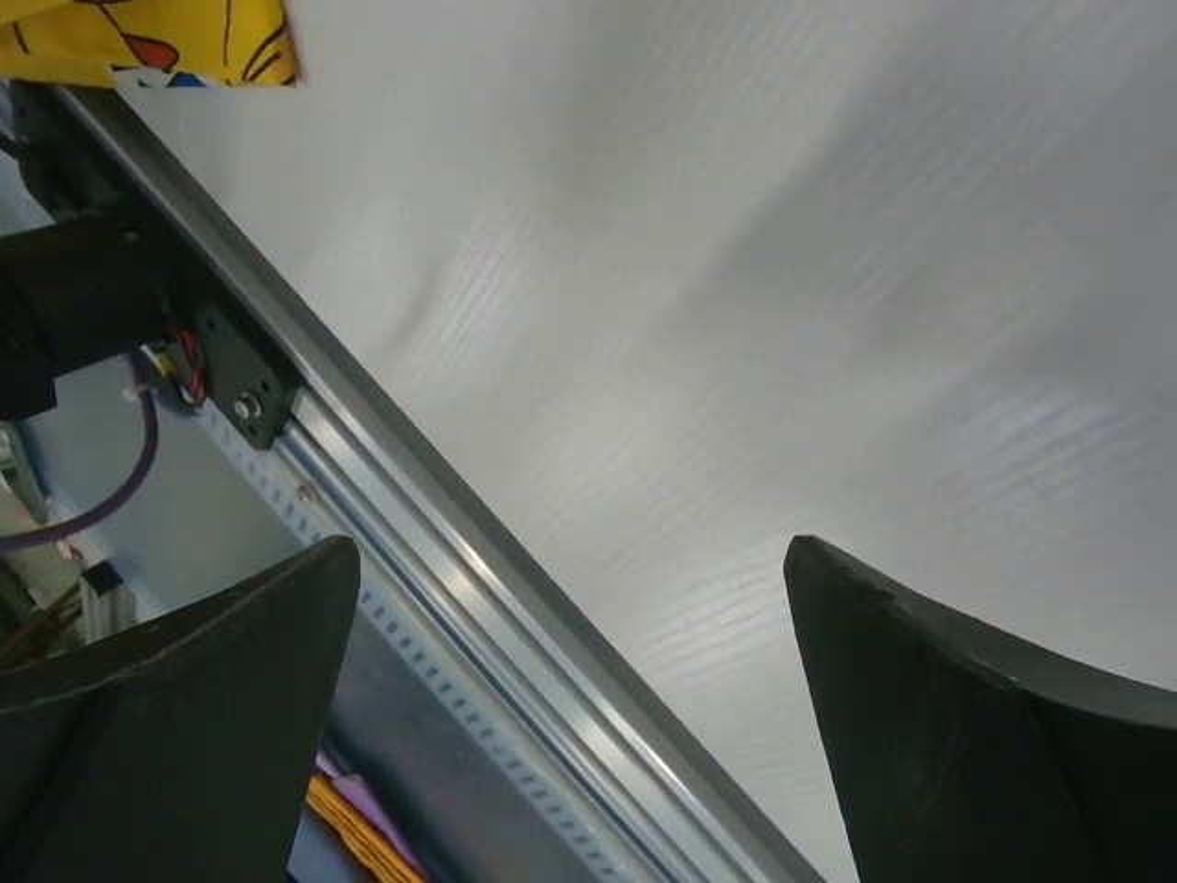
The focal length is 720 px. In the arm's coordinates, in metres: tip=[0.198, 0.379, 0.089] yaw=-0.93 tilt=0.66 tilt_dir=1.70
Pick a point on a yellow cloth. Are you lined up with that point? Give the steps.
Yellow cloth: pixel (59, 41)
Spot straight below the gripper: (724, 401)
Error right in the image ≈ -0.257 m
Error up in the image ≈ 0.081 m
Image right, in the arm's axes = (cos(yaw), sin(yaw)) = (cos(-0.93), sin(-0.93)) = (0.598, -0.802)
Image up, in the arm's axes = (-sin(yaw), cos(yaw)) = (0.802, 0.598)
Move = error right × image right + error up × image up = -0.257 × (0.598, -0.802) + 0.081 × (0.802, 0.598) = (-0.089, 0.255) m
New position = tip + move = (0.198, 0.379) + (-0.089, 0.255) = (0.109, 0.634) m
Distance to move = √((-0.089)² + 0.255²) = 0.270 m
Lined up (within 0.02 m)? 0.270 ≥ 0.02, so no
